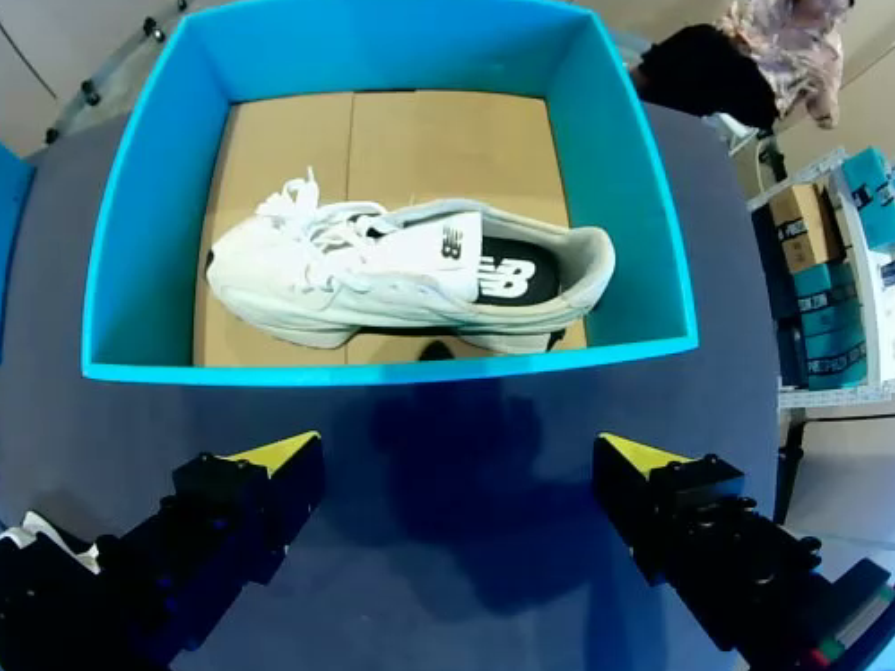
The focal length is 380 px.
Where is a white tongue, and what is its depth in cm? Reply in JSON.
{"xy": [442, 248], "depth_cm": 20.9}
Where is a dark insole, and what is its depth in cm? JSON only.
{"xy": [517, 270], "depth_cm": 28.3}
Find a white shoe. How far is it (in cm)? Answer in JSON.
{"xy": [314, 273], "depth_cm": 21.2}
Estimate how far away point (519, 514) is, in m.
0.292
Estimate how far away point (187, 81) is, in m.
0.220
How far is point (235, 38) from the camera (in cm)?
23.2
